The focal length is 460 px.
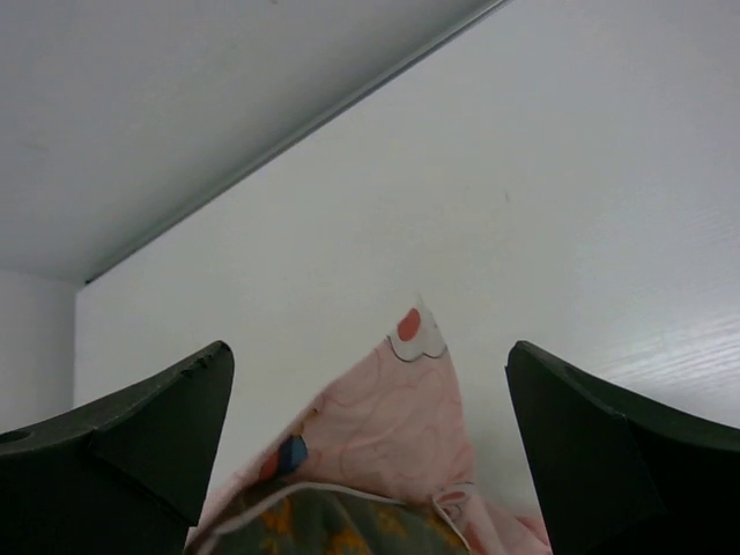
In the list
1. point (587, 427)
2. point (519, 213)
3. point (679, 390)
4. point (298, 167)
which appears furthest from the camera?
point (298, 167)

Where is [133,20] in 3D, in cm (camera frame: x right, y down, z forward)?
(-25.9, -27.9, 48.1)

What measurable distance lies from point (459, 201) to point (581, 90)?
0.153m

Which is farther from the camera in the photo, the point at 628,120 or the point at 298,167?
the point at 298,167

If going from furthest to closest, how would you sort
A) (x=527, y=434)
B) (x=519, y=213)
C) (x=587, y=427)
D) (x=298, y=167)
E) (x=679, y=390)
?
(x=298, y=167) > (x=519, y=213) > (x=679, y=390) > (x=527, y=434) > (x=587, y=427)

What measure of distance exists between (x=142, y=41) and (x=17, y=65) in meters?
0.138

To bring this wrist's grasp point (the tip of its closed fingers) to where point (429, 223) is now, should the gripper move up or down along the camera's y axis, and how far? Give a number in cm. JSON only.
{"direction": "up", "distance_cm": 8.4}

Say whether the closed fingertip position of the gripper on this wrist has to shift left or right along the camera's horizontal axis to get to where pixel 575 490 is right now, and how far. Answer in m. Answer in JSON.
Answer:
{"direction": "right", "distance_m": 0.046}

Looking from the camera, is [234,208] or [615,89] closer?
[615,89]

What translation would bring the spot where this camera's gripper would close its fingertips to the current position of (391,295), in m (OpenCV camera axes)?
(0.019, -0.007, 0.344)

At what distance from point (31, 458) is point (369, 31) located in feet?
1.964

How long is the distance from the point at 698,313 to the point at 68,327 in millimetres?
1011

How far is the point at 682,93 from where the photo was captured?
1.256 feet

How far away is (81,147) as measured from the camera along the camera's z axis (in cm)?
61.8

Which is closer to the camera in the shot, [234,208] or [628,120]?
[628,120]

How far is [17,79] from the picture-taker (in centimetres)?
51.2

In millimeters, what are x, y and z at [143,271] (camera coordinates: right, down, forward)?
(-393, -16, 766)

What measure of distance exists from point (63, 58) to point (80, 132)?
11.5cm

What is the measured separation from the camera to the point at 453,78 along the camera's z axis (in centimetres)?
51.2

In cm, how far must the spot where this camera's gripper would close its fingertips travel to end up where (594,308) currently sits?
30.1

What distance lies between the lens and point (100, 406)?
9.2 centimetres

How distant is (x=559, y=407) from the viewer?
0.108 m

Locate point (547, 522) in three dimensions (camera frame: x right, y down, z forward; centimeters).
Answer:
(4.4, 6.2, 11.6)

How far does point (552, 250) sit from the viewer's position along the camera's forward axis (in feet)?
1.355

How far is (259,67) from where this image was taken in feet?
1.862

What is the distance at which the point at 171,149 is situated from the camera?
0.658m

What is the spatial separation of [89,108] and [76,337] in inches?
18.37
